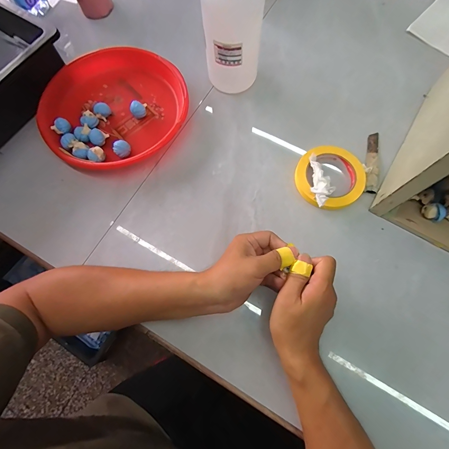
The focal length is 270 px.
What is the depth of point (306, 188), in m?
0.436
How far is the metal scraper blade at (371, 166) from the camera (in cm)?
45.5
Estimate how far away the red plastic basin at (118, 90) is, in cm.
48.7
